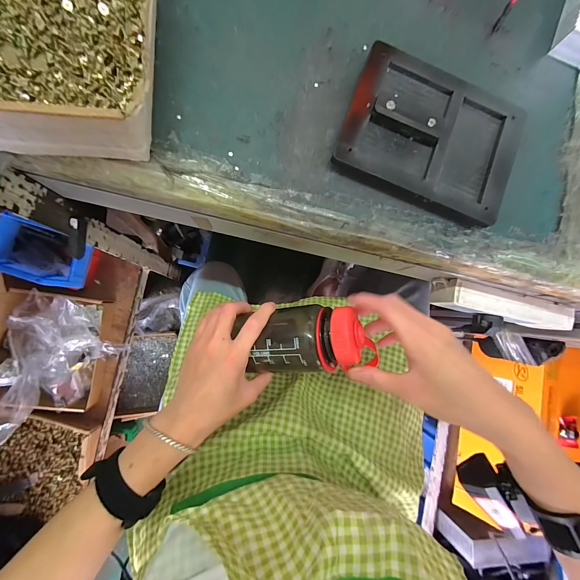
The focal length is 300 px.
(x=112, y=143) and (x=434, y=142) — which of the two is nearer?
(x=112, y=143)

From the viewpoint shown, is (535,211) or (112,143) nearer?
(112,143)

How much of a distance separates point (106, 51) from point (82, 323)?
513 millimetres

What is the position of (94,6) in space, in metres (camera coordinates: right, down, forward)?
(-0.159, -0.230, 0.240)

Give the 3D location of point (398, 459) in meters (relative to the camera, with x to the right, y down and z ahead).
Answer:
(0.150, 0.235, 0.409)

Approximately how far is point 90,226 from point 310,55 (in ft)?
1.157

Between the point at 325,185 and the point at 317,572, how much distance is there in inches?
10.97

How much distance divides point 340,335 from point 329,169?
15.2cm

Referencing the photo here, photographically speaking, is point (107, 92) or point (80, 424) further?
point (80, 424)

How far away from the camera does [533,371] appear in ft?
1.848

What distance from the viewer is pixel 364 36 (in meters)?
0.285

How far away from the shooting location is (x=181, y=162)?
25.7 cm

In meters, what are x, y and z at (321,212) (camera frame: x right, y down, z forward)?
(0.028, -0.070, 0.268)

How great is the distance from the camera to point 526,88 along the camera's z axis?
30.3 cm

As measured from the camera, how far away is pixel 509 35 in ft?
1.013

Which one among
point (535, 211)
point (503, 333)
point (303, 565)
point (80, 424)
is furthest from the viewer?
point (80, 424)

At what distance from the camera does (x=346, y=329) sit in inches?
10.44

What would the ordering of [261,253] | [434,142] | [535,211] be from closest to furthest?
[434,142] < [535,211] < [261,253]

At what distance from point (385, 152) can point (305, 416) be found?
31.2 centimetres

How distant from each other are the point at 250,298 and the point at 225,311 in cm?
71.4

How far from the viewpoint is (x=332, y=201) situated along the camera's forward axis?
0.889ft

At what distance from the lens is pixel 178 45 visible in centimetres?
26.2

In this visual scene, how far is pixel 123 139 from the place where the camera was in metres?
0.218
